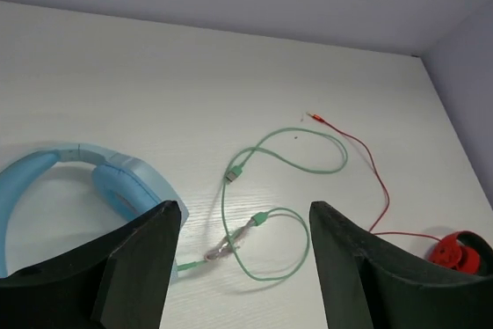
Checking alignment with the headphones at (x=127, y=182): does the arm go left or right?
left
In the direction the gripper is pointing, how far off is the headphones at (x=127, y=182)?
13.4 centimetres more.
